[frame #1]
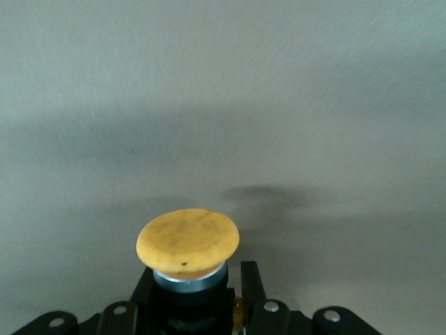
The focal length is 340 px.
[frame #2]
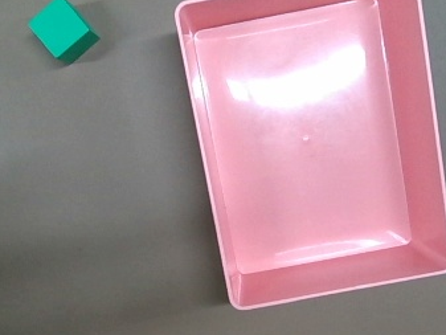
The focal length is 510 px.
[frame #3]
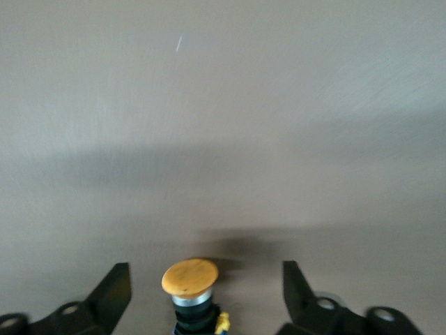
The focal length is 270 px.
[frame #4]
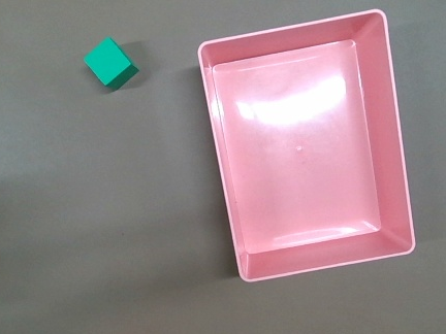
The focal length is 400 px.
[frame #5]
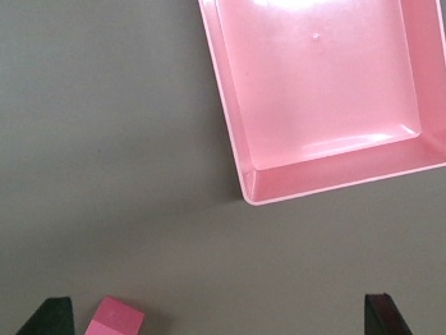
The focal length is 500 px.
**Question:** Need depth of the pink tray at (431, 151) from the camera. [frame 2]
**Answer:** 0.528 metres.

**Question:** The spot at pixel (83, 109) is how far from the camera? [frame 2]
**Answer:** 0.620 metres.

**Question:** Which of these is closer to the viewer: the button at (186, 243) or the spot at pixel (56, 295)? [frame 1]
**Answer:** The button at (186, 243).

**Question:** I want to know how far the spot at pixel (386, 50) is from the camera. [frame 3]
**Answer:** 0.168 metres.

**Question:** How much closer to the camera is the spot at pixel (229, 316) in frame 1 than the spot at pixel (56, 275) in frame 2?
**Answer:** 0.503 metres.

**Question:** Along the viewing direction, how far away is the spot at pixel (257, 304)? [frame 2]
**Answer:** 0.532 metres.

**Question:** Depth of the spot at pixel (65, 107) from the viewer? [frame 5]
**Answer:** 0.632 metres.

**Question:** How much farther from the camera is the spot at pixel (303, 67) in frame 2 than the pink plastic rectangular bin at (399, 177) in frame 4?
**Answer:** 0.083 metres.

